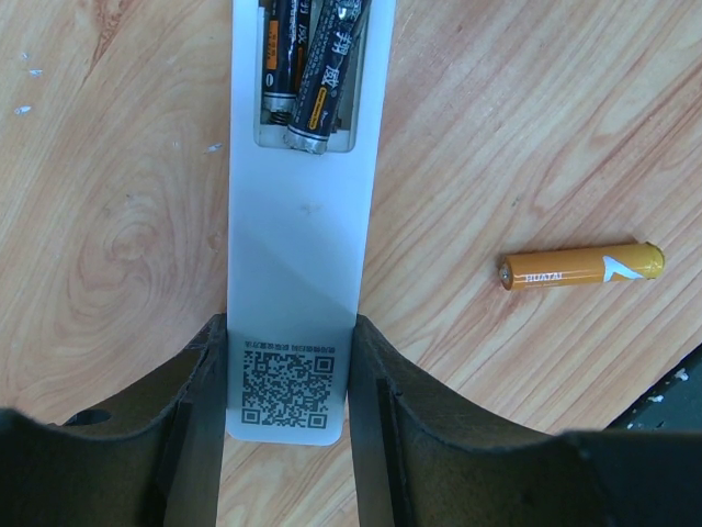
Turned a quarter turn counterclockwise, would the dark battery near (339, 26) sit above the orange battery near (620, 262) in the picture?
no
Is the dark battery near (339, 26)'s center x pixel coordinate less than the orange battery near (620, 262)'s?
yes
